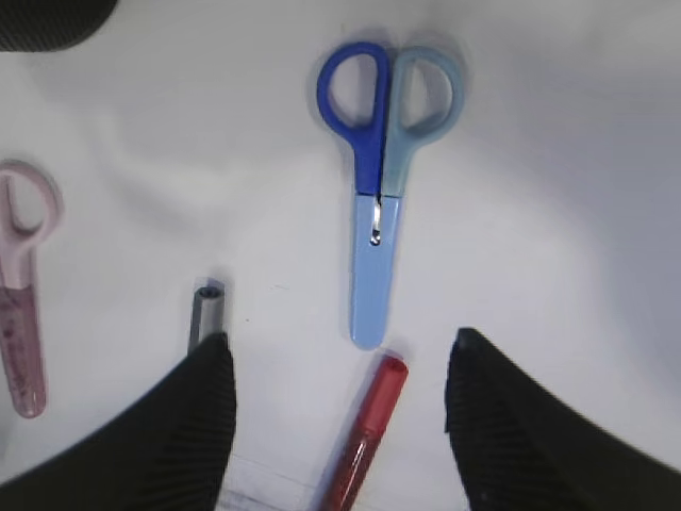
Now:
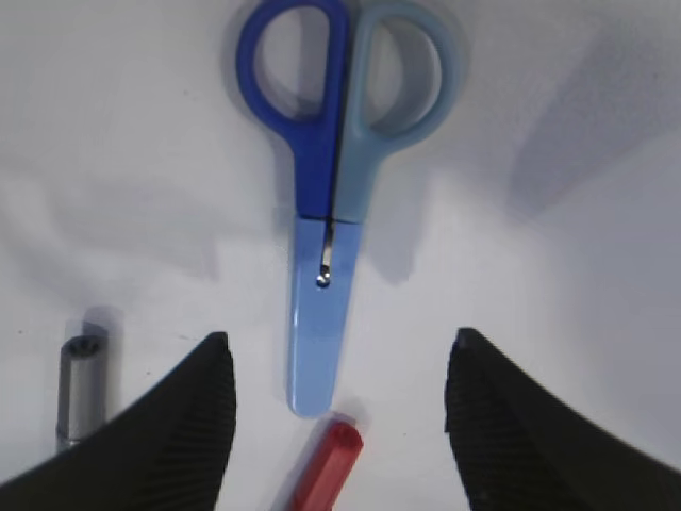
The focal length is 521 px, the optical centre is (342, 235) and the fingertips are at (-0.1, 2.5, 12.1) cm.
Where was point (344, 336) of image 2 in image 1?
[392, 284]
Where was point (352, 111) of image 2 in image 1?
[392, 120]
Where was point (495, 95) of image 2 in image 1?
[491, 106]
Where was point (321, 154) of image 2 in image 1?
[373, 149]
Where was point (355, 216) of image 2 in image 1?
[397, 192]
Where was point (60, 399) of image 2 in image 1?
[192, 327]
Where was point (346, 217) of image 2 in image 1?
[391, 193]
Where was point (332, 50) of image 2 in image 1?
[378, 81]
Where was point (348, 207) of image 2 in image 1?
[391, 186]
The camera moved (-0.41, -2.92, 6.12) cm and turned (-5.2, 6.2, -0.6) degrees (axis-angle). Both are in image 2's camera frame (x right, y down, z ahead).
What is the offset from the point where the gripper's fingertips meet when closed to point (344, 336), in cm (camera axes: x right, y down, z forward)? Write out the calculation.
In image 1: (392, 284)
Lens distortion: small
With the camera's turn undone = (392, 284) rotated by (5.2, -6.2, 0.6) degrees = (335, 237)
Shift in y = 237 − 336 = -99 px
Pixels from centre = 237 − 235 = 2 px
Depth = (focal length × move down − pixels from centre × move ahead) / shift = (521 × (-2.92) − 2 × 6.12) / (-99) = (-1521.32 − 12.24) / (-99) = -1533.56 / (-99) = 15.5 cm
Right of the camera = (x − centre x) × depth / focal length = (344 − 342) × 15.5 / 521 = 0.1 cm
Down from the camera = (y − centre y) × depth / focal length = (336 − 235) × 15.5 / 521 = 3.0 cm
From the fingertips = (right, down, depth) − fingertips = (0.1, 3.0, 15.5) − (-0.1, 2.5, 12.1) = (0.2, 0.5, 3.4) cm
Is that point where the fingertips would close? no
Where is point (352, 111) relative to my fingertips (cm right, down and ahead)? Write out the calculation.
In image 1: (392, 120)
Lens distortion: small
With the camera's turn undone = (392, 120) rotated by (5.2, -6.2, 0.6) degrees = (337, 70)
Shift in y = 70 − 111 = -41 px
Pixels from centre = 70 − 235 = -165 px
Depth = (focal length × move down − pixels from centre × move ahead) / shift = (521 × (-2.92) − (-165) × 6.12) / (-41) = (-1521.32 − (-1009.8)) / (-41) = -511.52 / (-41) = 12.5 cm
Right of the camera = (x − centre x) × depth / focal length = (352 − 342) × 12.5 / 521 = 0.2 cm
Down from the camera = (y − centre y) × depth / focal length = (111 − 235) × 12.5 / 521 = -3.0 cm
From the fingertips = (right, down, depth) − fingertips = (0.2, -3.0, 12.5) − (-0.1, 2.5, 12.1) = (0.3, -5.5, 0.4) cm
Is that point where the fingertips would close? no
